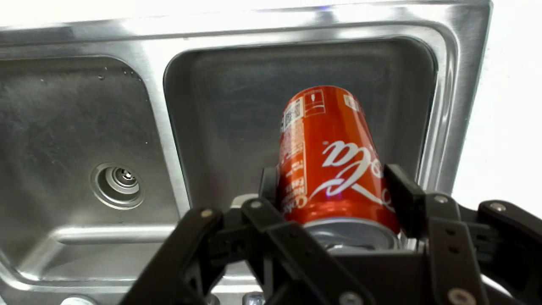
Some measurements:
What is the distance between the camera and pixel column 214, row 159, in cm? Close to 59.0 centimeters.
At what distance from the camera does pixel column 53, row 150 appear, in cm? 60.5 centimeters.
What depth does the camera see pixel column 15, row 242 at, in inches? It's about 25.0 inches away.
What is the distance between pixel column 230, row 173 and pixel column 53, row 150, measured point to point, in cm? ~34.7 centimeters
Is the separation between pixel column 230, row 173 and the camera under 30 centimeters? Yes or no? No.
